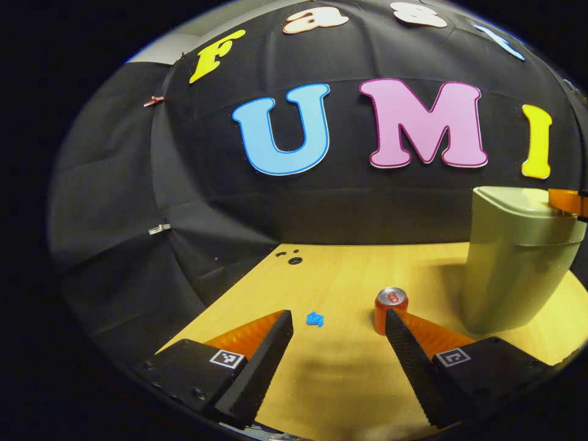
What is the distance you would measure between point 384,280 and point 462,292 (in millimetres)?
222

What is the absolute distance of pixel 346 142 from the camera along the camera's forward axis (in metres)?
0.506

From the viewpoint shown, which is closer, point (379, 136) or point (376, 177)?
point (379, 136)

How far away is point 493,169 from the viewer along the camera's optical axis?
0.324 m

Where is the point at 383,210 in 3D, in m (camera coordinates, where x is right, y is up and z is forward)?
(0.279, 0.038, 0.573)

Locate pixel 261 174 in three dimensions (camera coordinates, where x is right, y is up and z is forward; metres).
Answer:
(-0.118, 0.181, 0.663)

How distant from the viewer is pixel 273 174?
25.09 inches

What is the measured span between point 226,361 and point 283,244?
31.39 inches

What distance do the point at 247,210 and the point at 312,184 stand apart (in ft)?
0.988

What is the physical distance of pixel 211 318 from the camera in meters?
0.449

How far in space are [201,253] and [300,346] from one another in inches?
25.55

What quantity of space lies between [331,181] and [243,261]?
58.0cm

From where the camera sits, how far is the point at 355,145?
1.641 feet

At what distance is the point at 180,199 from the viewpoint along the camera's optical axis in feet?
2.472

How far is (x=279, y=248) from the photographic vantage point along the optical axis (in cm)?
83.7

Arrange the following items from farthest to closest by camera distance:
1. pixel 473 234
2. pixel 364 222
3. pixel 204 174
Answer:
pixel 204 174
pixel 364 222
pixel 473 234

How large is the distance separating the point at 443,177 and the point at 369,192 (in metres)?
0.237

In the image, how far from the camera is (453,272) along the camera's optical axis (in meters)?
0.409

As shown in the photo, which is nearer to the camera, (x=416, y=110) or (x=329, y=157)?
(x=416, y=110)

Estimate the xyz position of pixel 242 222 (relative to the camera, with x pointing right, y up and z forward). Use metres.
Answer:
(-0.219, -0.006, 0.817)

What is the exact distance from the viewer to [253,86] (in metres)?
0.510

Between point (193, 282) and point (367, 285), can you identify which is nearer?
point (367, 285)

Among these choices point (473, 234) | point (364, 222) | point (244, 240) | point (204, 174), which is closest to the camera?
point (473, 234)
